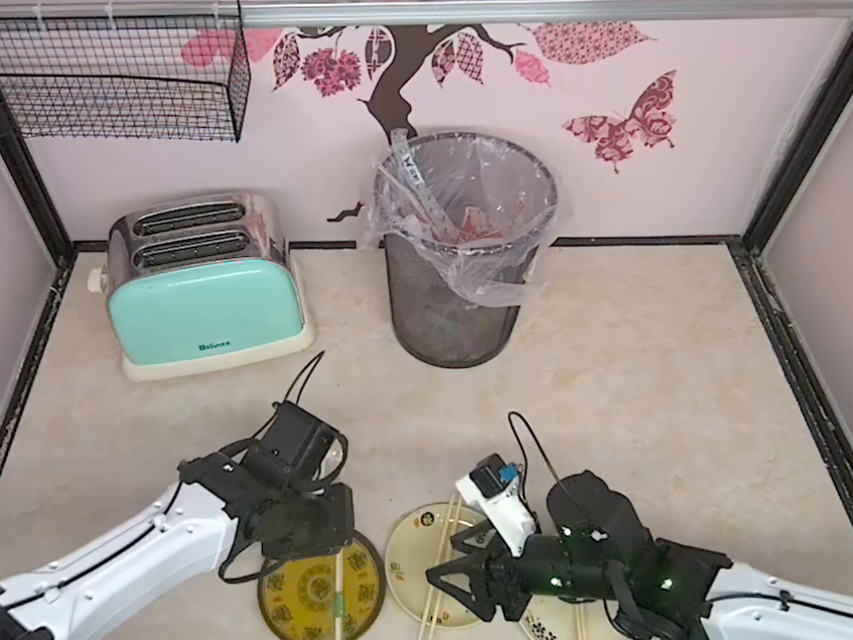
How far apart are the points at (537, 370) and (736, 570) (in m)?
0.513
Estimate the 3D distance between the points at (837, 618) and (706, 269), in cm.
78.2
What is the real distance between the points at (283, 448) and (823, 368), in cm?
89.9
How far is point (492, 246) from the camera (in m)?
0.856
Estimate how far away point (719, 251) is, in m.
1.247
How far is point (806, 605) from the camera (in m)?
0.540
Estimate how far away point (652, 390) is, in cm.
105.9
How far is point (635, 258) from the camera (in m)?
1.233
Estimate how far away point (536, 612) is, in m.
0.853
